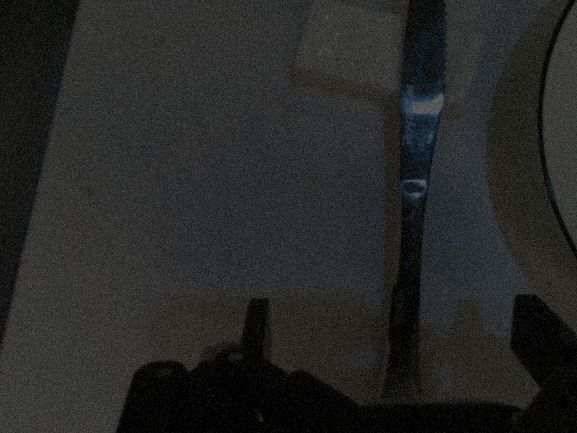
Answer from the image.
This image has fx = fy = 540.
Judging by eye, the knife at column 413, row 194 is 220 millimetres from the camera.
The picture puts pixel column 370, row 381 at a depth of 225 millimetres.
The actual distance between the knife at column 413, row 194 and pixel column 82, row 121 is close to 152 millimetres.
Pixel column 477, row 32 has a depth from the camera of 214 millimetres.
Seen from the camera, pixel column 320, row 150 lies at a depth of 235 millimetres.
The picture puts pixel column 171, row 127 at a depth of 245 millimetres.
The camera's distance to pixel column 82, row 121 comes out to 251 millimetres.
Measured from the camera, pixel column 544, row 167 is 195 millimetres away.
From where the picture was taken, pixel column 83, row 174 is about 249 millimetres away.
